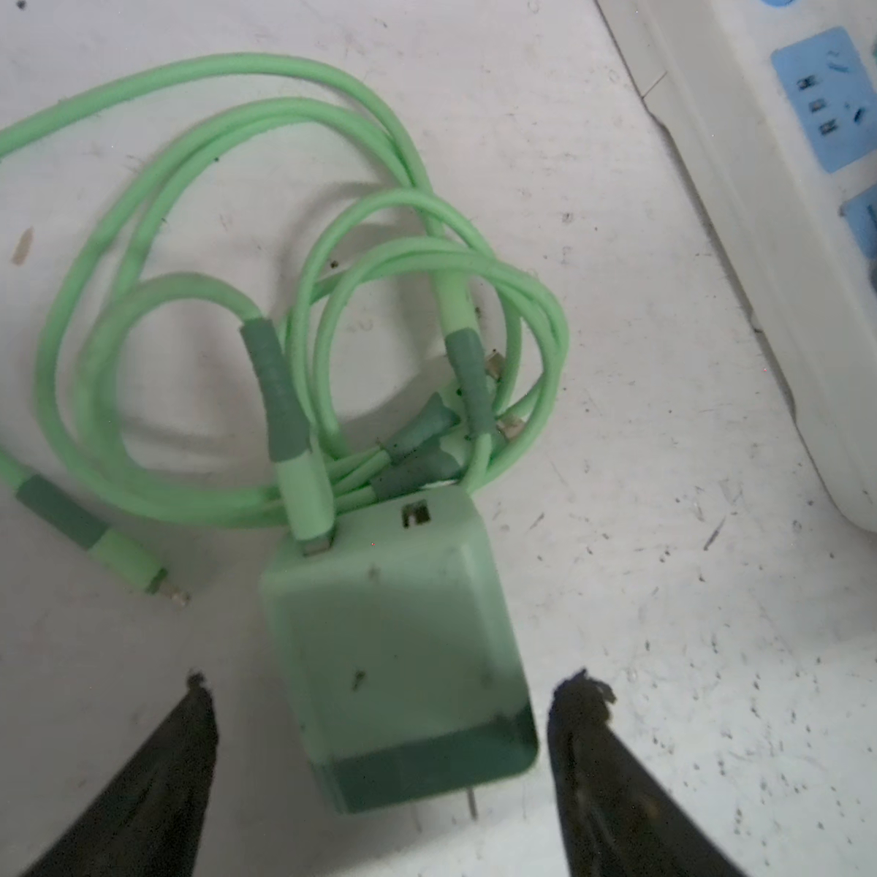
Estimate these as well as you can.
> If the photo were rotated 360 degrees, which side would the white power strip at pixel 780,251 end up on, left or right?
right
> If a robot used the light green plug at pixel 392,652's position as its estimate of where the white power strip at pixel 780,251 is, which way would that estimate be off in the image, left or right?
left
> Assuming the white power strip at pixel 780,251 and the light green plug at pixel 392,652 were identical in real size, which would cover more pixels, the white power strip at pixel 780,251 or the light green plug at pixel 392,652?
the light green plug
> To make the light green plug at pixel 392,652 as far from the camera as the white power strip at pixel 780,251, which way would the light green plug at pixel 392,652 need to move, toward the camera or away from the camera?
away from the camera
